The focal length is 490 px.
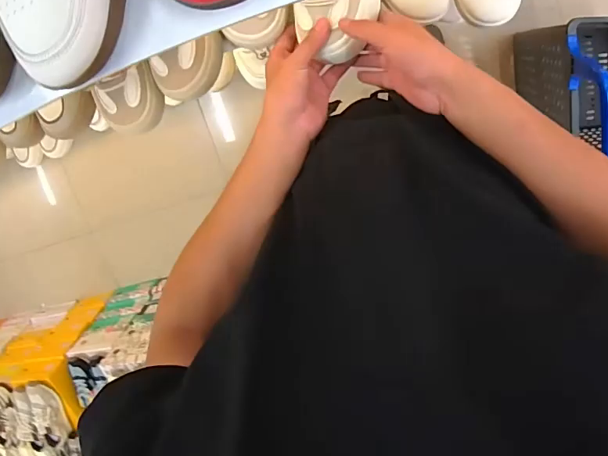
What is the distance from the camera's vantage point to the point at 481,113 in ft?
1.315

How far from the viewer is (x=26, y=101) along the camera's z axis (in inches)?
11.50

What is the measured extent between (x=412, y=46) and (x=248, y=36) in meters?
0.205

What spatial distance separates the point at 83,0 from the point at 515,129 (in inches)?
13.75

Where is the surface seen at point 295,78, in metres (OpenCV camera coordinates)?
(-0.010, -0.153, 0.485)

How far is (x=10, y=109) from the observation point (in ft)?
0.954

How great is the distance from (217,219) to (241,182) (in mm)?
45

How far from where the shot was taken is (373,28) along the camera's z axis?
442 mm

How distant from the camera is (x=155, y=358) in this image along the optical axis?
46.8 centimetres

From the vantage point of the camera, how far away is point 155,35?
26.7 centimetres

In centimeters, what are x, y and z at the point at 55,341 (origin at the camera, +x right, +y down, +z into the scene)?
(-87.8, 42.1, 151.8)

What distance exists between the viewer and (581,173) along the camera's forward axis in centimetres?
35.6

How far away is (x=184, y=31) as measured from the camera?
0.265 m

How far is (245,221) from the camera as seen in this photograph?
481 millimetres

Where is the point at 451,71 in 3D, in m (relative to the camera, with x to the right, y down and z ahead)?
(0.132, -0.140, 0.407)
